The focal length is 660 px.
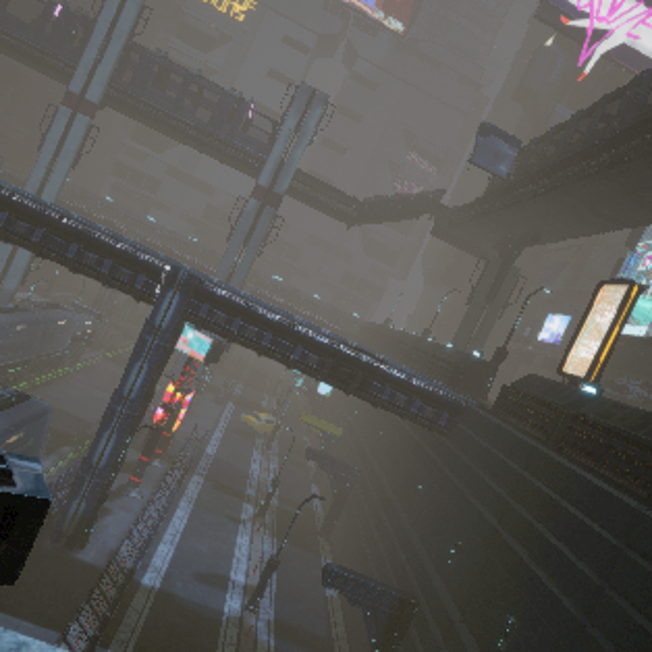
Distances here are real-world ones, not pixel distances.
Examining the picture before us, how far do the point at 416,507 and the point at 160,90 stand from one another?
134ft

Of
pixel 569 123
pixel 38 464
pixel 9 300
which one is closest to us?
pixel 38 464

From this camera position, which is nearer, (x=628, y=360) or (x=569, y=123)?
(x=569, y=123)

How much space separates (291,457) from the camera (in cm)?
5828

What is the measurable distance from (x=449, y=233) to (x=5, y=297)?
3385 centimetres

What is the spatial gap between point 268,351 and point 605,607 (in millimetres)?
16687

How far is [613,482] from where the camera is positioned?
1584cm

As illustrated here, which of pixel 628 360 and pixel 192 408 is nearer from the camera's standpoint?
pixel 628 360

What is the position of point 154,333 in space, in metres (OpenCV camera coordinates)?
(-6.56, 0.39, 26.53)

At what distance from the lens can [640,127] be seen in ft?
79.6

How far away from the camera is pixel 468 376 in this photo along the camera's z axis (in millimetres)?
33604

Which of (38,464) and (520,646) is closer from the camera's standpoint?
(38,464)

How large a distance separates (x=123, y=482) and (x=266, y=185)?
939 inches

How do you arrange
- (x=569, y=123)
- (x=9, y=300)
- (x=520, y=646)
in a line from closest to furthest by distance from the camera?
(x=520, y=646) → (x=569, y=123) → (x=9, y=300)

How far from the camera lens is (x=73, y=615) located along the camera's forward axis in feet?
74.0

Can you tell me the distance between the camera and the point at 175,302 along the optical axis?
26502mm

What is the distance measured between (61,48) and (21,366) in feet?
74.6

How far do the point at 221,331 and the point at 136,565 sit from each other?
9.68 meters

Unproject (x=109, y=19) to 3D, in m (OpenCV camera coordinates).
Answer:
(-14.65, -20.82, 48.46)

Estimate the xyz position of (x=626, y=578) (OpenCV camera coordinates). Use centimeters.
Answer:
(632, 532, 1318)

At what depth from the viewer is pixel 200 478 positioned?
42.2m

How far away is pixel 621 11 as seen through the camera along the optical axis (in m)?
62.5

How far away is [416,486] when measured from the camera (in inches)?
1170
